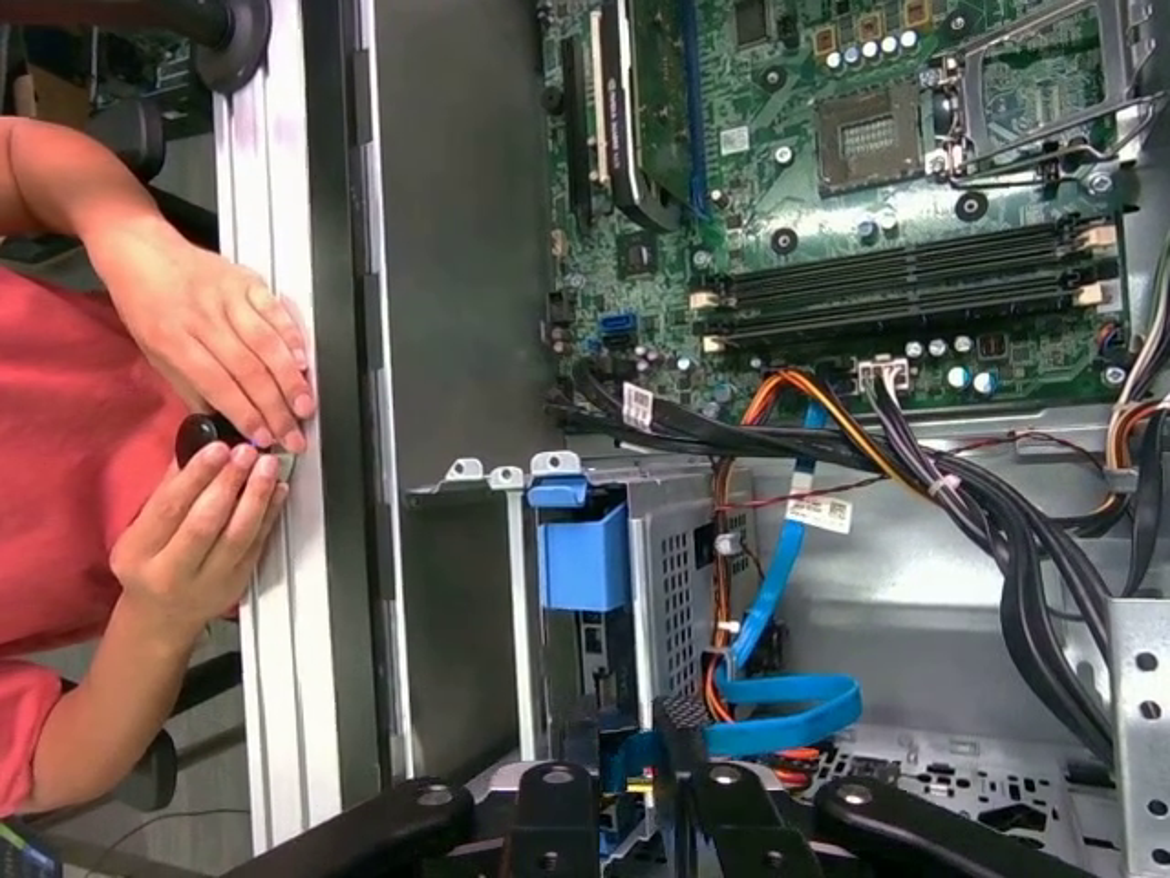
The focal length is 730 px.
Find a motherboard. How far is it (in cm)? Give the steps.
Pixel: (790, 191)
Endpoints: (553, 210), (1125, 203)
Apparent size = √((1125 − 553)² + (210 − 203)²) = 572 px
Actual size ≈ 24.9 cm
Distance = focal length × actual size / apparent size = 730 × 24.9 / 572 = 31.8 cm
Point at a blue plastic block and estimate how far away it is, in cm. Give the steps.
Pixel: (582, 553)
Endpoints: (582, 521), (585, 609)
Apparent size = √((585 − 582)² + (609 − 521)²) = 88 px
Actual size ≈ 2.6 cm
Distance = focal length × actual size / apparent size = 730 × 2.6 / 88 = 21.6 cm
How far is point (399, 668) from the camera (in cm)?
24.0
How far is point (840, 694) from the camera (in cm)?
20.6
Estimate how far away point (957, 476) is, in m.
0.251
